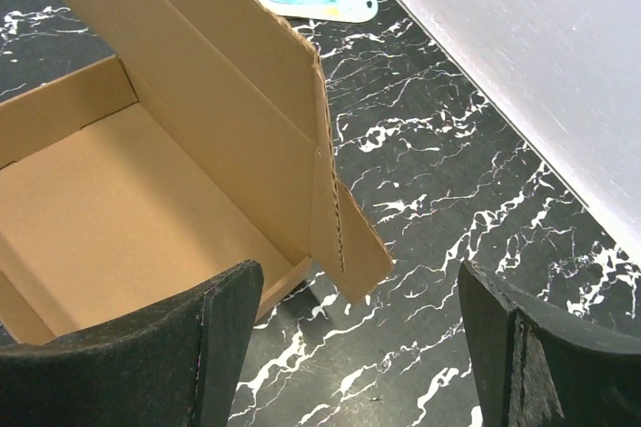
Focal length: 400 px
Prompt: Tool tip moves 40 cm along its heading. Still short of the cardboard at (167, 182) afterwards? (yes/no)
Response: No.

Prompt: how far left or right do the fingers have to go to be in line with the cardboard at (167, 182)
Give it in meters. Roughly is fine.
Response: Best guess: 0.20 m left.

